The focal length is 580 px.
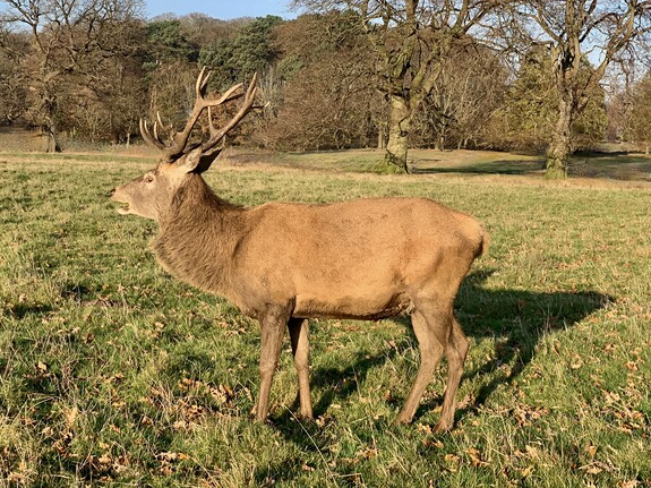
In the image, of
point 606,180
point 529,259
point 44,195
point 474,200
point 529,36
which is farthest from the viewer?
point 606,180

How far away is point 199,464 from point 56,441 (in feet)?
3.84

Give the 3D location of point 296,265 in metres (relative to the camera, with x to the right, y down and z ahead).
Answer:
(-0.27, 0.20, 5.23)

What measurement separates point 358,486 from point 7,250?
327 inches

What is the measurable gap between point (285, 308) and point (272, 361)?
0.49 meters

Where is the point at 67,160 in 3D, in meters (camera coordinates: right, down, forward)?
(-14.34, -4.65, 31.88)

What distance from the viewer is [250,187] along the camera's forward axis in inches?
880

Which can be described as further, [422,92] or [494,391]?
[422,92]

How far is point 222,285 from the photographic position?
18.3ft

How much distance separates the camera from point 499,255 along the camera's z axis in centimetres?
1260

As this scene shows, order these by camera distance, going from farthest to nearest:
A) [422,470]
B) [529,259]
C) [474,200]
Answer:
1. [474,200]
2. [529,259]
3. [422,470]

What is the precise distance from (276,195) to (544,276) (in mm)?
11930

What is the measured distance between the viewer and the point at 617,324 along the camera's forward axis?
7.65 meters

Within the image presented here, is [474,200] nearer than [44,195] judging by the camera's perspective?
No

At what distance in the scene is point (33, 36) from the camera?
150ft

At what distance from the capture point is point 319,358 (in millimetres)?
6653

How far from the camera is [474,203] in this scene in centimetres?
2165

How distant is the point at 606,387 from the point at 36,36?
4865 centimetres

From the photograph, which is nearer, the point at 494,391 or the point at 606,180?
the point at 494,391

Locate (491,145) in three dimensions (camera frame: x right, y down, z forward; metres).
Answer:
(20.17, -11.94, 69.84)

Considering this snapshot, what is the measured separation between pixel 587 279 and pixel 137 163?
90.2 ft

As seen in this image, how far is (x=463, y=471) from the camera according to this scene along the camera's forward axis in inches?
164

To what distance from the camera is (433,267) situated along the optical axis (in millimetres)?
5161
